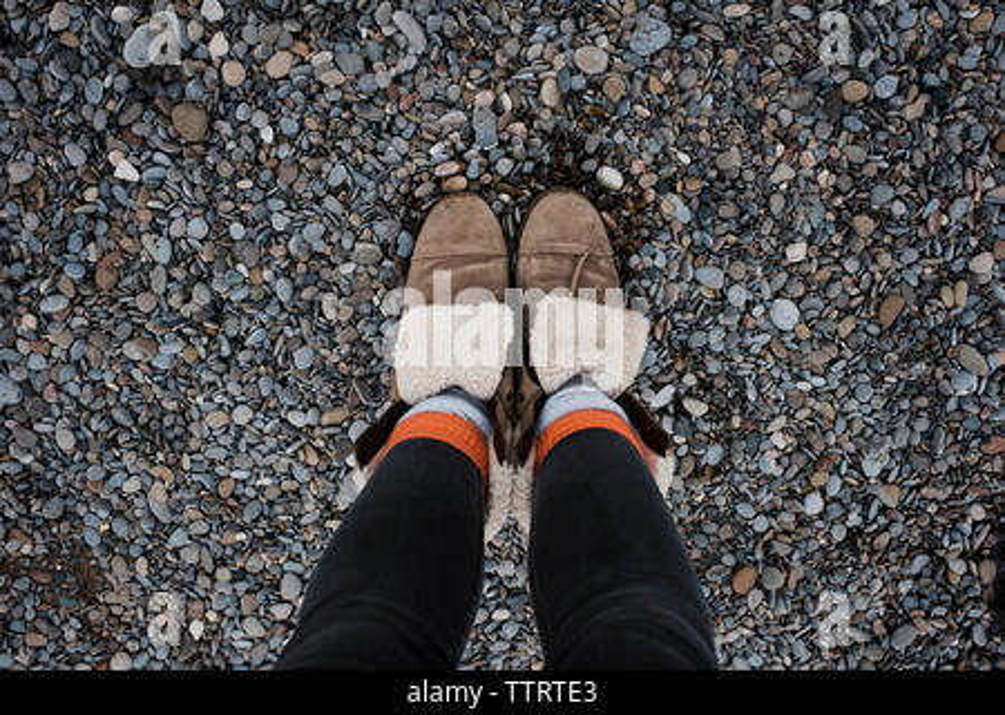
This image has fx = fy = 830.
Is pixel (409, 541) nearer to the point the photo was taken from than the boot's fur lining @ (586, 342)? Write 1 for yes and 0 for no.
1
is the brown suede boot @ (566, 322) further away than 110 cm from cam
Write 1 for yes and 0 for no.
0
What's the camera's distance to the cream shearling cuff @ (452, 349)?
63.0 cm
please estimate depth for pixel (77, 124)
64.7 cm
